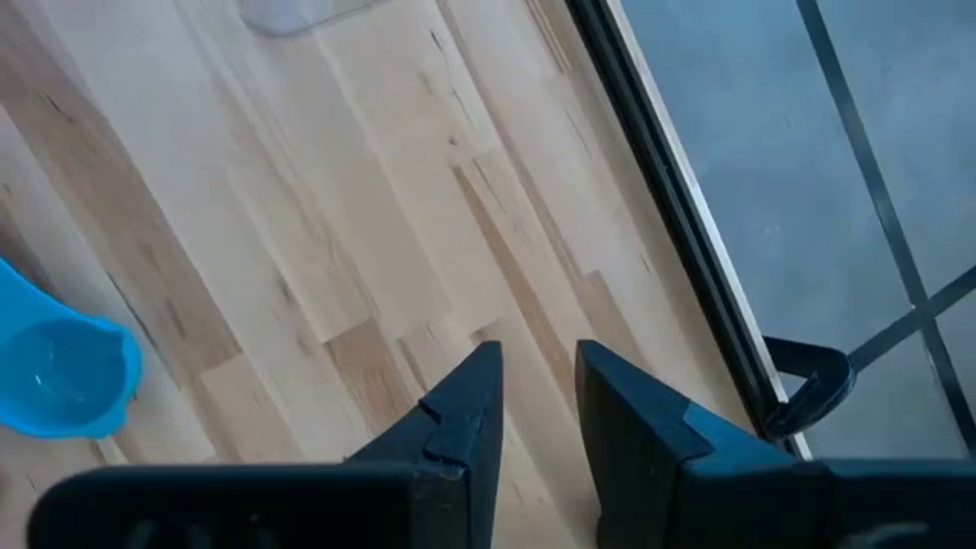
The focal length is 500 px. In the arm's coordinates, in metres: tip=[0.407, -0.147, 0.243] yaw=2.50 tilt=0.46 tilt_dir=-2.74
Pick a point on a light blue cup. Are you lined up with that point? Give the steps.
Light blue cup: at (69, 353)
Where the gripper would land: (428, 313)
Error right in the image: about -0.205 m
Error up in the image: about -0.021 m
Image right, in the arm's axes = (cos(yaw), sin(yaw)) = (cos(2.50), sin(2.50)) = (-0.801, 0.598)
Image up, in the arm's axes = (-sin(yaw), cos(yaw)) = (-0.598, -0.801)
Move = error right * image right + error up * image up = -0.205 * (-0.801, 0.598) + (-0.021) * (-0.598, -0.801) = (0.177, -0.106) m
Goal = tip + move = (0.407, -0.147) + (0.177, -0.106) = (0.584, -0.253) m
Length of the move = sqrt(0.177^2 + (-0.106)^2) = 0.206 m
Lined up (within 0.02 m)? 0.206 >= 0.02, so no
